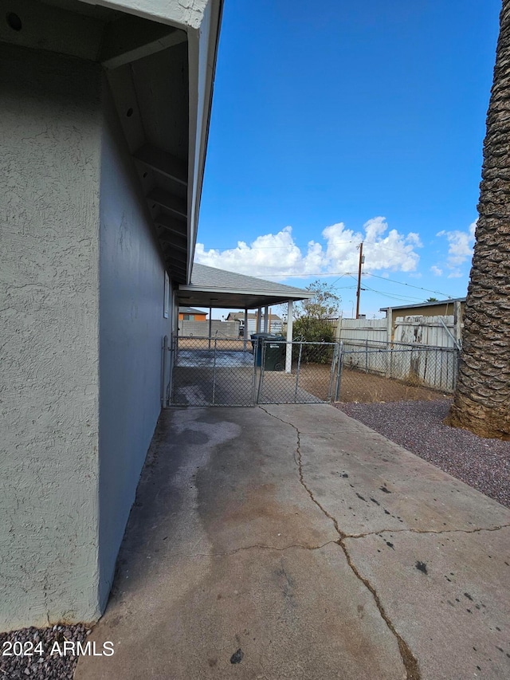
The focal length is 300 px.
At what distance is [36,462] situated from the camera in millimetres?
1571

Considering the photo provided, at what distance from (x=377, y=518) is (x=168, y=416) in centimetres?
419

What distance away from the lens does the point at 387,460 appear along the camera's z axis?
13.8 feet

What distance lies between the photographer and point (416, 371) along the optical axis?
1038cm

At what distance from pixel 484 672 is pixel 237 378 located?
9.54 metres

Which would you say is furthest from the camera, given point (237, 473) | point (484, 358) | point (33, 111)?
point (484, 358)

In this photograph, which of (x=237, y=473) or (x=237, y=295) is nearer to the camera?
(x=237, y=473)

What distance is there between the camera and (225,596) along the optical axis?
193 centimetres

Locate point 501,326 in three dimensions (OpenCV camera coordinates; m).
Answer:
(4.06, -0.22, 4.89)

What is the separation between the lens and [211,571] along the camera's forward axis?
2.14 meters

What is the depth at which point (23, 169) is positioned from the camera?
148cm

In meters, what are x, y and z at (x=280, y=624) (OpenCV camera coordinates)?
(0.15, 1.69, 1.76)

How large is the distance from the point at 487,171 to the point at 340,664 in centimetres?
674

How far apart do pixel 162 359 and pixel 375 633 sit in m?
5.28

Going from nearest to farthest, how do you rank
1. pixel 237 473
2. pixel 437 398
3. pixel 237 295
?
pixel 237 473 → pixel 437 398 → pixel 237 295

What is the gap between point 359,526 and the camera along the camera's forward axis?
8.88 feet

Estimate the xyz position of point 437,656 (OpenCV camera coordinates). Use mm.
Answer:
(987, 1715, 1612)

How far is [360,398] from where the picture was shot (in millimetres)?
8023

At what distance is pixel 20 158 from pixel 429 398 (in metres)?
9.49

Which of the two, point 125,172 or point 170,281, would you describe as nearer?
point 125,172

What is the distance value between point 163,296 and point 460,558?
612cm

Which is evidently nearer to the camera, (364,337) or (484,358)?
(484,358)

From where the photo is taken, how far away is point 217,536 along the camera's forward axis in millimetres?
2516
